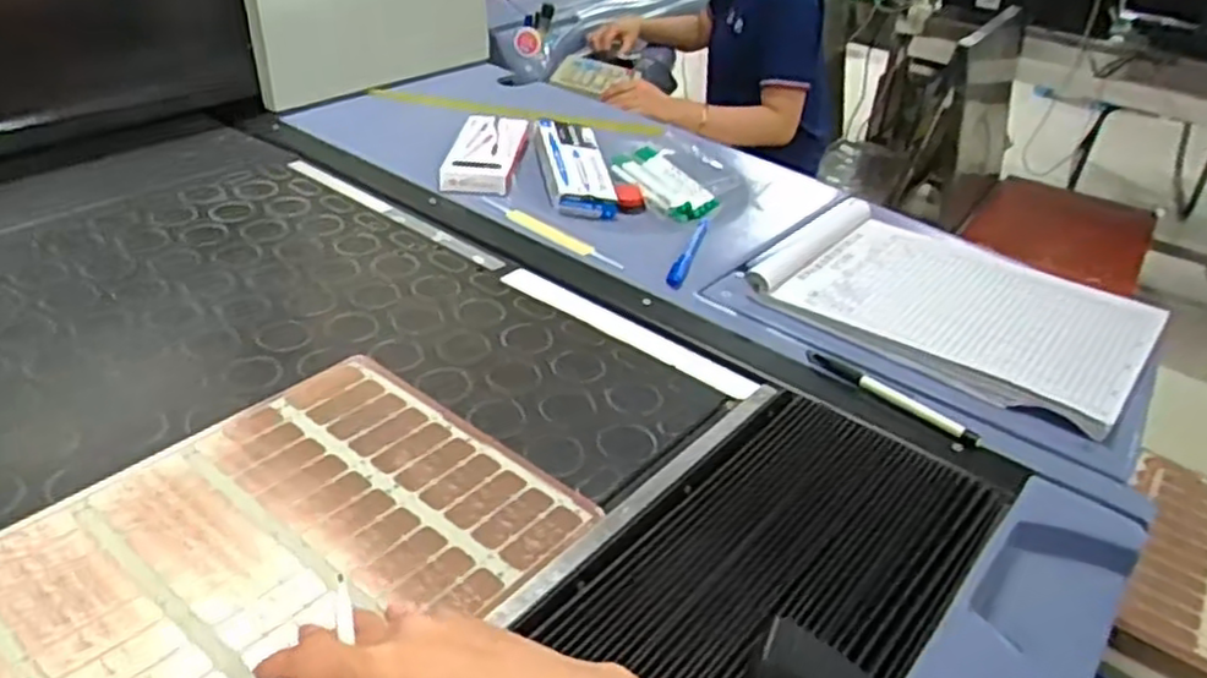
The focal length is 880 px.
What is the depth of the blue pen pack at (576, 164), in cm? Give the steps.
Edges: (562, 122), (589, 218)
Actual size ~ 11.4 cm
Size in pixels = sqrt((589 - 562)**2 + (218 - 122)**2) = 100 px
Depth = focal length * actual size / size in pixels = 880 * 11.4 / 100 = 100.3 cm
